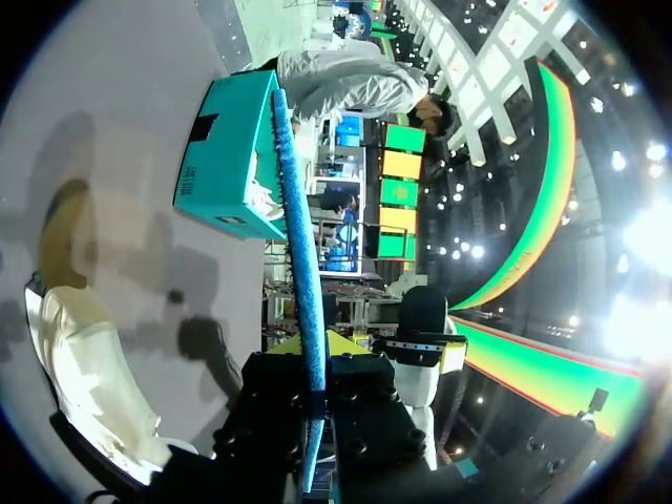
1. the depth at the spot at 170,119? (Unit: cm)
24 cm
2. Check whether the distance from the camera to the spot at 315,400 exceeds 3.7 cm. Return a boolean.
true
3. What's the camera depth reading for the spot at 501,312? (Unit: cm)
368 cm
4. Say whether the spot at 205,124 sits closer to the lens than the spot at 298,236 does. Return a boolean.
false
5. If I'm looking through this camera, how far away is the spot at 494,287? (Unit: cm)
365 cm
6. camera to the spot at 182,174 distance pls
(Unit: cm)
30 cm
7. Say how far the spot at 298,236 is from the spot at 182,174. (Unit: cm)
37 cm
